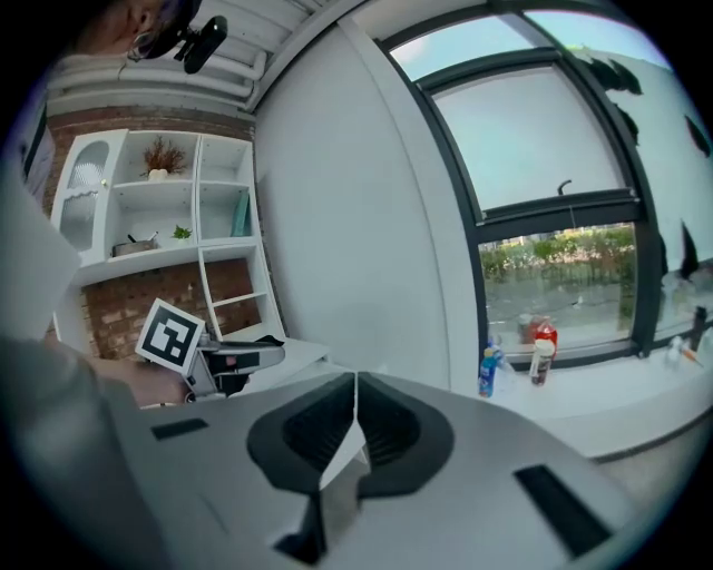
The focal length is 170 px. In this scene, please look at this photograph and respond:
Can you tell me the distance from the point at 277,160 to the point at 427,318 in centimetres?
120.8

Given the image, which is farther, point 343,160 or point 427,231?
point 343,160

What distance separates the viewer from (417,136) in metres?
0.417

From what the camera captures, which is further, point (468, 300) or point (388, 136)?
point (388, 136)

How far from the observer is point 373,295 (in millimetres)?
650

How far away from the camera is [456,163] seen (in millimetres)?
571

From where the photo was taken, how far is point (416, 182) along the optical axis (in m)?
0.473

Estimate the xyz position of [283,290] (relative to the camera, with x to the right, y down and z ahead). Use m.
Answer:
(-0.480, 0.029, 1.030)

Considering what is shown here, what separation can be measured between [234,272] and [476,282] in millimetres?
1262

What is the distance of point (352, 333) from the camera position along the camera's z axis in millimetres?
751

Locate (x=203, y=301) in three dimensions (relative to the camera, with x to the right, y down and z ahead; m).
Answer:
(-0.852, 0.086, 0.733)

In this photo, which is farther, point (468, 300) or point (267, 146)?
point (267, 146)

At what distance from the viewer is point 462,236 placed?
1.370ft

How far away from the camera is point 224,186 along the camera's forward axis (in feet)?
2.089

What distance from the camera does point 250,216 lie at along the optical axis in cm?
74.3

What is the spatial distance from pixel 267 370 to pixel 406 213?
2.291 feet

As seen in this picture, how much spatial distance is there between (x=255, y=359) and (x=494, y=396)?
84.0 cm
